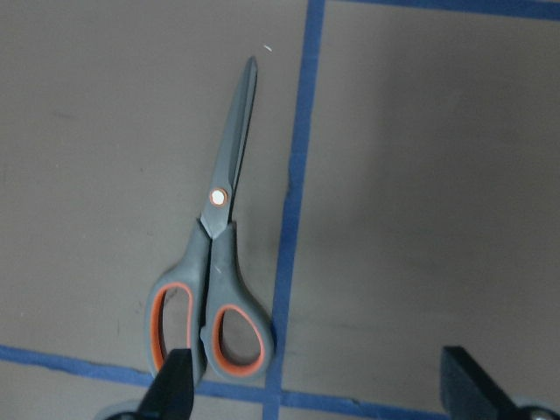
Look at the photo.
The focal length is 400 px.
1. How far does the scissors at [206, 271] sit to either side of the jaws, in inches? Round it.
Left 2in
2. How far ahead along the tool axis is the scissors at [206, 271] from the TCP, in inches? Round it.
Around 3in
